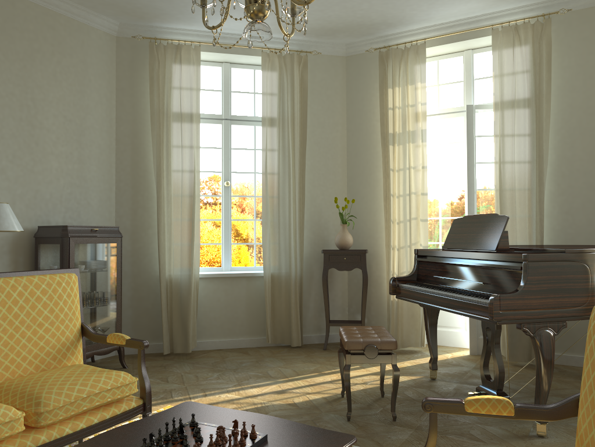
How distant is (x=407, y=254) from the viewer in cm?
574

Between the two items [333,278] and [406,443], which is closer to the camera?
[406,443]

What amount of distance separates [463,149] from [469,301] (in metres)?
2.89

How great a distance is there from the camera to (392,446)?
3.12m

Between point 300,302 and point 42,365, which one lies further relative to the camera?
point 300,302

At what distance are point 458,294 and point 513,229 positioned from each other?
5.83 feet

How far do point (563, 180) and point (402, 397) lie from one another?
2.75m

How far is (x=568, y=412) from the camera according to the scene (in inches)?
65.6

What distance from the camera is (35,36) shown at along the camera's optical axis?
192 inches

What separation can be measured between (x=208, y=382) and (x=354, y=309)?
7.49 ft

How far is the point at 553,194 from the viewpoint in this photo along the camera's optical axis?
516 cm

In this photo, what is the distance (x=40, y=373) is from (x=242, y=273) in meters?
3.35

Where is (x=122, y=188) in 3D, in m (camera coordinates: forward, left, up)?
(5.66, 1.92, 0.39)

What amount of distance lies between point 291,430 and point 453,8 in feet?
15.4

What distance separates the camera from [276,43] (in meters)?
6.08

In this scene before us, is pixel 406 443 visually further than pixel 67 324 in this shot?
Yes

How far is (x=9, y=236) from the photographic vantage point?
462cm

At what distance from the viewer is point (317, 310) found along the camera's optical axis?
6178mm

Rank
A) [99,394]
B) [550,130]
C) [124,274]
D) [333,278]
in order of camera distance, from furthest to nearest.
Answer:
[333,278] > [124,274] > [550,130] > [99,394]

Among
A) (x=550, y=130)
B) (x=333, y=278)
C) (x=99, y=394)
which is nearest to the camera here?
(x=99, y=394)

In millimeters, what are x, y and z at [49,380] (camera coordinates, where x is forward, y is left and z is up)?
(2486, 1196, -758)

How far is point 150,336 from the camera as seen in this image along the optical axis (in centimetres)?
570

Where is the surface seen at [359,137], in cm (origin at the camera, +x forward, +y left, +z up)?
(624, -76, 104)
